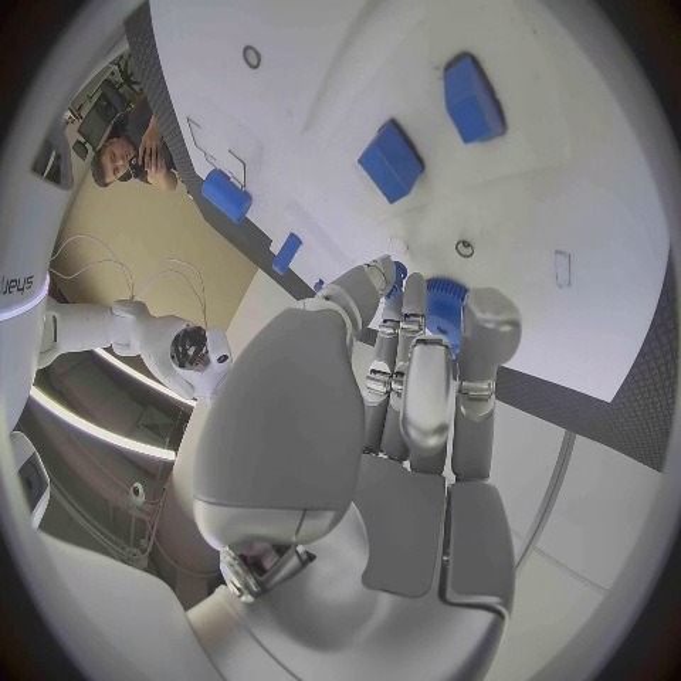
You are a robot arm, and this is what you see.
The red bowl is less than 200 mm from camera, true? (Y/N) Not in the image.
How far away does pixel 193,187 sit from the point where this was shot? 326 mm.
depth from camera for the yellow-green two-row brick Not in this picture.
Give the pixel coordinates of a blue gear. 444,304
Please report the distance between the lens and pixel 205,261. 1573 mm.
